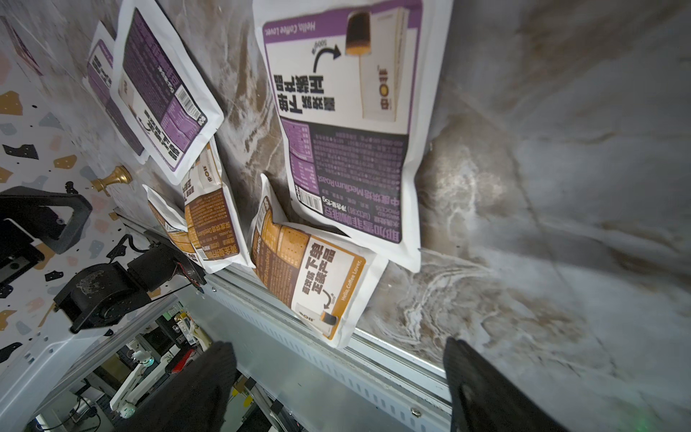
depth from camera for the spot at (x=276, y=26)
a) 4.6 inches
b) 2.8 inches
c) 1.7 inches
a) 4.6 inches
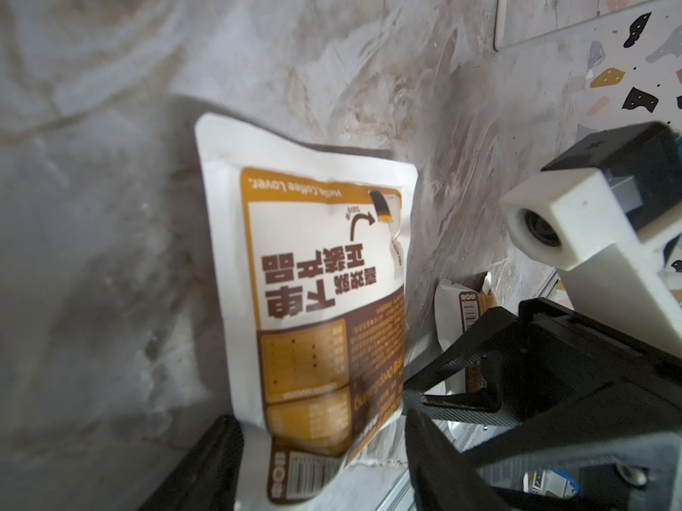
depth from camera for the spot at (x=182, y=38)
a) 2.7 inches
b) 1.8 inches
a) 2.7 inches
